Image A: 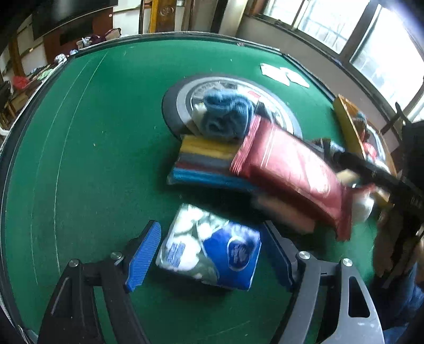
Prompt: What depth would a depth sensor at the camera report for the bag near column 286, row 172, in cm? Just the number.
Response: 12.1

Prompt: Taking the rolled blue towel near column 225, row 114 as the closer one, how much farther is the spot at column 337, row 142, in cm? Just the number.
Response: 12.6

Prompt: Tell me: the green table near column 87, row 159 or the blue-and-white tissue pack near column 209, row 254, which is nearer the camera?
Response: blue-and-white tissue pack

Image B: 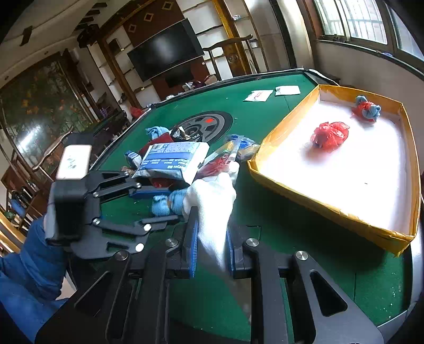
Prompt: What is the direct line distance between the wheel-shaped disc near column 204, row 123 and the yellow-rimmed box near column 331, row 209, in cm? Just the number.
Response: 38.1

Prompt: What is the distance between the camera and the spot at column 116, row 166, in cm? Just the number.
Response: 46.6

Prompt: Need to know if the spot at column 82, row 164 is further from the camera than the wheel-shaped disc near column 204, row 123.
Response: no

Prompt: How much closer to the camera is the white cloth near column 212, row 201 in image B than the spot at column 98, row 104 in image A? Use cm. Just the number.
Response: 6.4

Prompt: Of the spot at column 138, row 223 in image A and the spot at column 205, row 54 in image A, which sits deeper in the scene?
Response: spot at column 205, row 54 in image A

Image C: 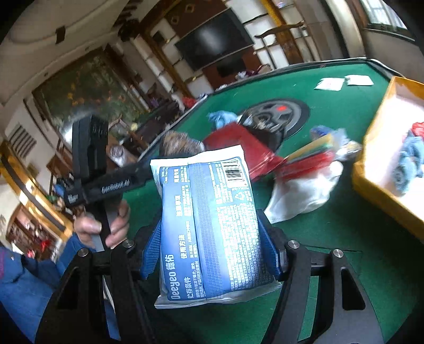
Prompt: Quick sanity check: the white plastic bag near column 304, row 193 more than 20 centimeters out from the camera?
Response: no

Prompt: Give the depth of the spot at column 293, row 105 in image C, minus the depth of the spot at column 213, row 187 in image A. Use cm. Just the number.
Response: 15.7

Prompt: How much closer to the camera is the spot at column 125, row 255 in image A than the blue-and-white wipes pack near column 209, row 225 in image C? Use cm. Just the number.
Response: 2.7

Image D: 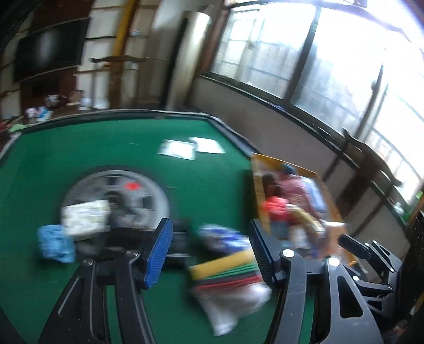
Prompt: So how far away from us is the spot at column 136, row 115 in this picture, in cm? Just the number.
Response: 51.9

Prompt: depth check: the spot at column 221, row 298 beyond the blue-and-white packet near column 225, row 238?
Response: no

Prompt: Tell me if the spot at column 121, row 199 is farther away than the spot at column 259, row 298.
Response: yes

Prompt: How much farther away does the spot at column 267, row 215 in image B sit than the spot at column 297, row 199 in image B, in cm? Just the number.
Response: 3.4

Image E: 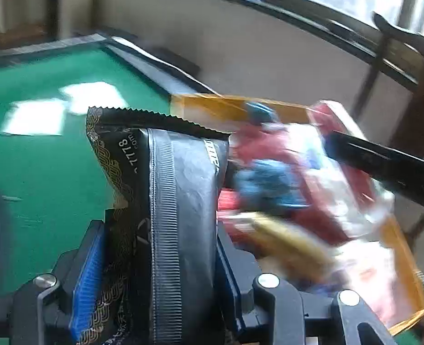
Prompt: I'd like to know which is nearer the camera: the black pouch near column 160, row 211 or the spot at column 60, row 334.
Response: spot at column 60, row 334

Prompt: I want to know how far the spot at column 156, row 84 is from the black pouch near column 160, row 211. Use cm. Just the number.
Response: 41.0

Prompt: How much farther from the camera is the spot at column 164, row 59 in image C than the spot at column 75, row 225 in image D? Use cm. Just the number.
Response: 223.8

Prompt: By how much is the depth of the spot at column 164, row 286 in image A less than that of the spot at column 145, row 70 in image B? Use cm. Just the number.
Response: 206.5

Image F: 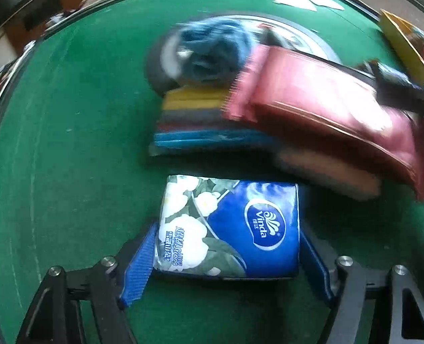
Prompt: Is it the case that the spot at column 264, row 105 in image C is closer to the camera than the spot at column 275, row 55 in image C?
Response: yes

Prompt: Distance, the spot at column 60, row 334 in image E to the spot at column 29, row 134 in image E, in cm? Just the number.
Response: 32.0

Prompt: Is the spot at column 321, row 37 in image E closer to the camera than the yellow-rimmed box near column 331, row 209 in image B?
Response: no

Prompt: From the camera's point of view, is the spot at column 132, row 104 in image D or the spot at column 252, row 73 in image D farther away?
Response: spot at column 132, row 104 in image D

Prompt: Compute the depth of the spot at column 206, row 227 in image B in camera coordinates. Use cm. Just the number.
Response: 9.6

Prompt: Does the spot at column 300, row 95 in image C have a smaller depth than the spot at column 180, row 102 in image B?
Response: yes

